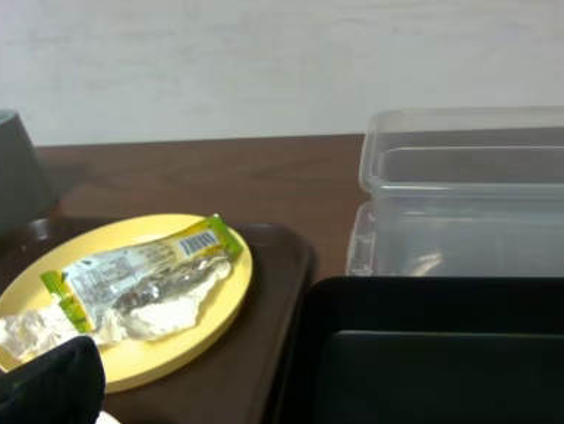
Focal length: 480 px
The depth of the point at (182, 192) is 52 cm.
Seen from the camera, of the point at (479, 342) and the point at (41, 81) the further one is the point at (41, 81).
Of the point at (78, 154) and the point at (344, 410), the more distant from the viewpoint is the point at (78, 154).
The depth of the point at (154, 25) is 57 cm.
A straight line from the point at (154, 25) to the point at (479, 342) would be 50 cm long.
